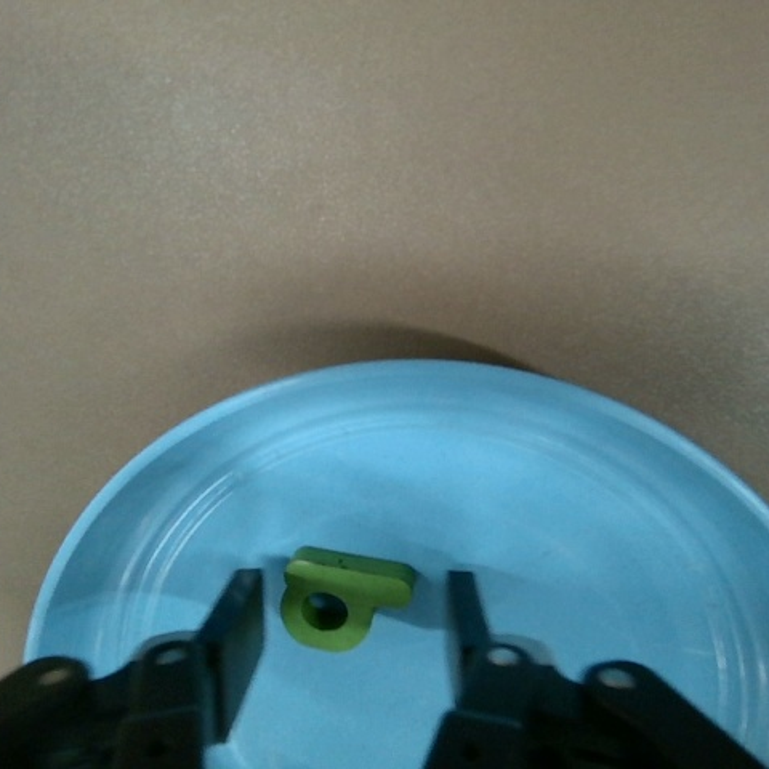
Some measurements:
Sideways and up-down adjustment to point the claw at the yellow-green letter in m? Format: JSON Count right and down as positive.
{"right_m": -0.002, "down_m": -0.011}
